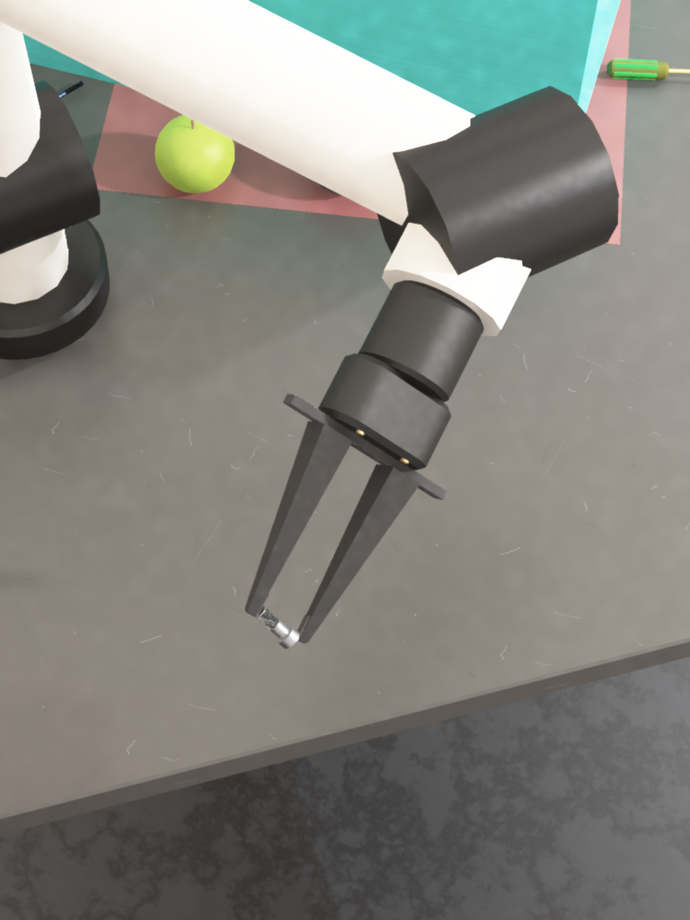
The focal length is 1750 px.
camera distance: pixel column 652, row 642 less than the screwdriver at column 641, row 69?
yes
Between pixel column 545, row 713 and the bolt at column 278, row 629, which is further from where the shot was taken?
pixel column 545, row 713
Tell me the distance from the viewpoint to pixel column 678, row 302.
1304 mm
what is distance of pixel column 455, row 59 to the camera
1277 mm
What's the distance to pixel column 284, row 63 from the camera position?
985 mm
